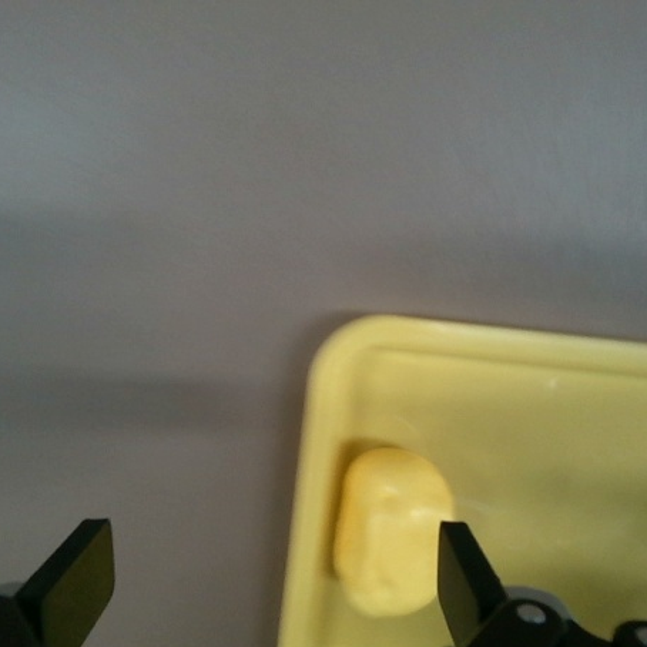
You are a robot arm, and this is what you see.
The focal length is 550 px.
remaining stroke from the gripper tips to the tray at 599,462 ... 13.1 centimeters
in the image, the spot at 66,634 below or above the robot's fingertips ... below
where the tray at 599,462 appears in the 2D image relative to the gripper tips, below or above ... above
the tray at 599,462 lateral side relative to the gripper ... right
